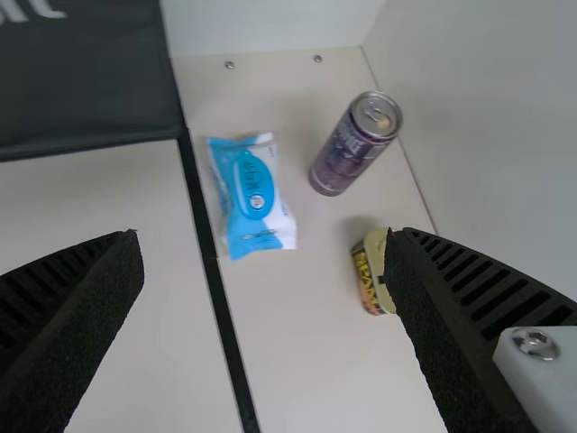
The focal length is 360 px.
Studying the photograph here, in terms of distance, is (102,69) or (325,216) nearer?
(102,69)

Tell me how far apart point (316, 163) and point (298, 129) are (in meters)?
0.086

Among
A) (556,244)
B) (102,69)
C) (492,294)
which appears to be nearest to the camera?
(492,294)

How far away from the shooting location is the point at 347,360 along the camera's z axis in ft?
1.376

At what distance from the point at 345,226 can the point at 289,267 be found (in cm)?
9.7

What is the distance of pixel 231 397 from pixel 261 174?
0.246m

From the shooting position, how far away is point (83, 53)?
0.308 m

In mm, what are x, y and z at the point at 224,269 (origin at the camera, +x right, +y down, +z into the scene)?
(-77, 63, 421)

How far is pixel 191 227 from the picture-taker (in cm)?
42.8

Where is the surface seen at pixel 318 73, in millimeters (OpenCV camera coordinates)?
(46, -223, 552)

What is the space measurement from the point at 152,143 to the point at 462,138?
394mm

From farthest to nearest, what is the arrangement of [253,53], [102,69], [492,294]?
[253,53] → [102,69] → [492,294]

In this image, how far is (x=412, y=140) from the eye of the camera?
0.525 meters

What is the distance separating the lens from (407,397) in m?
0.422

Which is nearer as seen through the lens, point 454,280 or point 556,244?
point 454,280

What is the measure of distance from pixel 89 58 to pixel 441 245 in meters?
0.344

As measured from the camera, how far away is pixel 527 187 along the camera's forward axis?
38.2 cm

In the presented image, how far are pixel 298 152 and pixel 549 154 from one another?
28.9 cm

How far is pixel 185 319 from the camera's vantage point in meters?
0.393

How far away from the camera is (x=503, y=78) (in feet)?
1.253

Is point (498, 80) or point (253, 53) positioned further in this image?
point (253, 53)

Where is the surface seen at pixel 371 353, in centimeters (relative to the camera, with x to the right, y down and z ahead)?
(10.1, 16.7, 42.9)

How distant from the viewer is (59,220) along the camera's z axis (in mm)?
395
